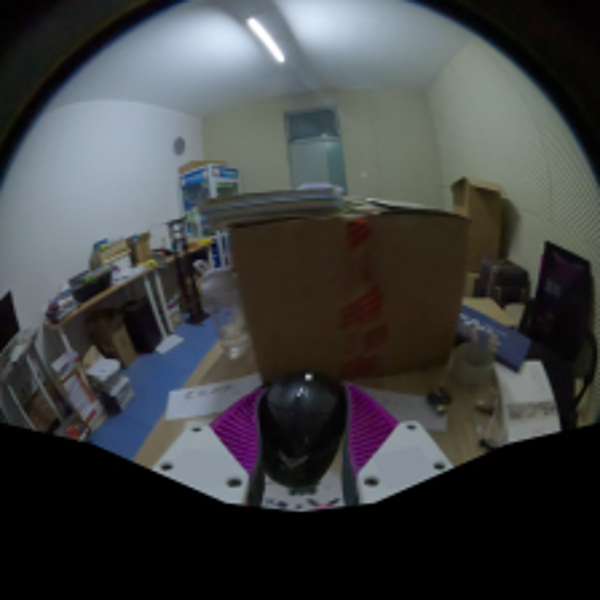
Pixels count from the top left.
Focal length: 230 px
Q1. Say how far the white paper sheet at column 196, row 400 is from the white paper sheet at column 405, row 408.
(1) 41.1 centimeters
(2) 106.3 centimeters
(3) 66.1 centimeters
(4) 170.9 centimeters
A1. 1

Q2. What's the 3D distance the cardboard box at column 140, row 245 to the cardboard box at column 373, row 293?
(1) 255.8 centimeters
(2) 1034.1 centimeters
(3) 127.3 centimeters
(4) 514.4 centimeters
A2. 1

